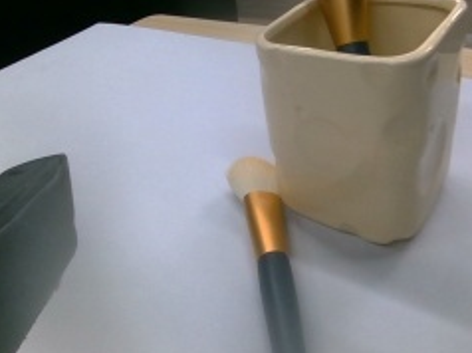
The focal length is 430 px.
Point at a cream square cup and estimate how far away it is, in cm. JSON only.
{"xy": [359, 110], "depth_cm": 18.0}
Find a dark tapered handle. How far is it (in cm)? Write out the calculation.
Position in the image: (274, 266)
Endpoints: (266, 319), (299, 313)
Apparent size = sqrt((299 - 266)^2 + (319 - 313)^2) = 34 px
Real size ≈ 1.5 cm
Depth = focal length * real size / apparent size = 430 * 1.5 / 34 = 19.0 cm
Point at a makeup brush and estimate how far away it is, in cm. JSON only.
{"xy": [252, 177], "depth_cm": 26.0}
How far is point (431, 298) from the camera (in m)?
0.20
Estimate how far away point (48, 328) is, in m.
0.22
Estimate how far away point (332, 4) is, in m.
0.22
